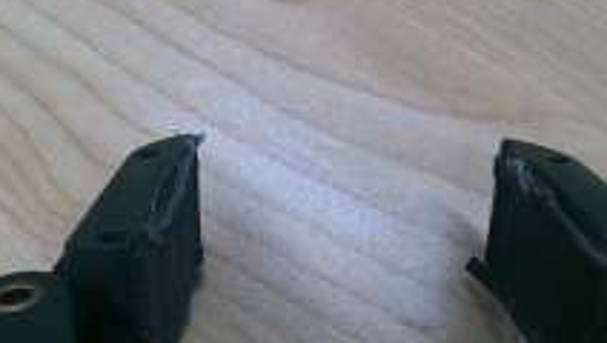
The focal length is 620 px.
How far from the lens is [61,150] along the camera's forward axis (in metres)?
0.118

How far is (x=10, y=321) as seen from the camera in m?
0.060

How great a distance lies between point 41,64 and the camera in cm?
12.8

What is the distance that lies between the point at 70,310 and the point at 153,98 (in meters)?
0.068

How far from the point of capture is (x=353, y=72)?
128 millimetres

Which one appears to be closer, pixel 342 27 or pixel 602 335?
pixel 602 335

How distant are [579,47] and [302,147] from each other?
0.211 feet

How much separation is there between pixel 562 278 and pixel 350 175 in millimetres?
48

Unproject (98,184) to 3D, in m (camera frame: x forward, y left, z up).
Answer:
(0.115, 0.038, -0.002)

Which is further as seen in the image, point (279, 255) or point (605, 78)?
point (605, 78)

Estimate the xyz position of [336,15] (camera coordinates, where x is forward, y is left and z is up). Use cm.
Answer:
(13.5, -0.7, 3.4)

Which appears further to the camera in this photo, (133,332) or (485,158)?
(485,158)

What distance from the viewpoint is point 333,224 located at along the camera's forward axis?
11.1 cm

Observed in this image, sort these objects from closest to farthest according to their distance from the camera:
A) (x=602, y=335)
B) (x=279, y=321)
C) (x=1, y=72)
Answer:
(x=602, y=335) → (x=279, y=321) → (x=1, y=72)

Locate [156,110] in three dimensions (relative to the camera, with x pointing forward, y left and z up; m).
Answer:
(0.123, 0.029, 0.012)

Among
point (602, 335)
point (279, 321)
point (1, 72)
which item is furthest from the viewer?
point (1, 72)

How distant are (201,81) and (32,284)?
0.068 meters

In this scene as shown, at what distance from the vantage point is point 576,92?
0.127 metres

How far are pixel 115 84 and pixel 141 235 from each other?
0.065 meters

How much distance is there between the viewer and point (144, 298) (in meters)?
0.068

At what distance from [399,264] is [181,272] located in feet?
0.136

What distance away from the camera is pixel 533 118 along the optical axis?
0.123 meters

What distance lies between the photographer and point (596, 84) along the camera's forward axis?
5.04 inches
